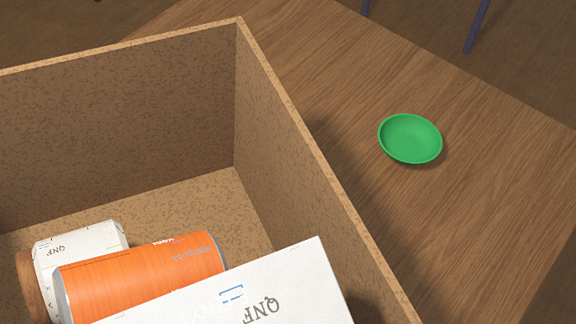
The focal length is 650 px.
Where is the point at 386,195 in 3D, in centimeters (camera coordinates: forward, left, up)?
(76.8, -11.5, -4.0)

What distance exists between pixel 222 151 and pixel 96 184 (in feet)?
0.466

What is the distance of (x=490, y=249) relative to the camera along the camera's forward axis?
734 millimetres

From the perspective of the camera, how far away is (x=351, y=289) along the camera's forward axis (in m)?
0.520

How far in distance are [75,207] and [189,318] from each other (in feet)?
1.197

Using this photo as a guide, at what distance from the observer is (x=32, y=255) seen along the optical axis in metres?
0.594

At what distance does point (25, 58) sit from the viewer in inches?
83.00

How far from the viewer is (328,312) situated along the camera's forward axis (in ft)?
1.303

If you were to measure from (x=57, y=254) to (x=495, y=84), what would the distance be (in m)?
1.887

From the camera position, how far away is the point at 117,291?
460 mm

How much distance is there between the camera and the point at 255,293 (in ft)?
1.303

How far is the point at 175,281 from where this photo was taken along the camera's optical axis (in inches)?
18.75

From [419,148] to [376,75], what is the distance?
136 mm

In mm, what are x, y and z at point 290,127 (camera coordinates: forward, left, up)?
(547, -2, 29)

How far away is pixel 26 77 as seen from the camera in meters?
0.552

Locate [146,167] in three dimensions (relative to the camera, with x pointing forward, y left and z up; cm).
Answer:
(70.9, 15.4, -0.6)
